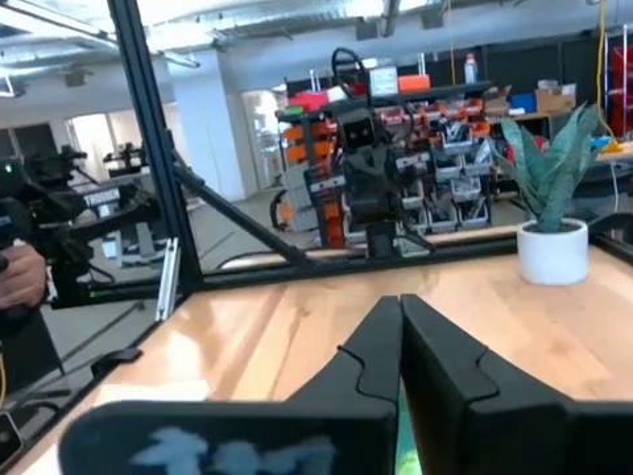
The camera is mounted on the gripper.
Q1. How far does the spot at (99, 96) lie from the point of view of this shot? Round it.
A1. approximately 435 cm

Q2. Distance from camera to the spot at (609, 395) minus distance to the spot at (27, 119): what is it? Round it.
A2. approximately -405 cm

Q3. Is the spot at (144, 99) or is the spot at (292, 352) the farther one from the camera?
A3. the spot at (144, 99)

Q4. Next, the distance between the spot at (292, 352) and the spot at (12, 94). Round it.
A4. approximately 505 cm

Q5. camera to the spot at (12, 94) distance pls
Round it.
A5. approximately 435 cm

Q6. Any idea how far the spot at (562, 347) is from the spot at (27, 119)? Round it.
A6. approximately 517 cm

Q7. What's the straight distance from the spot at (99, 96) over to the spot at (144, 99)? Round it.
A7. approximately 427 cm

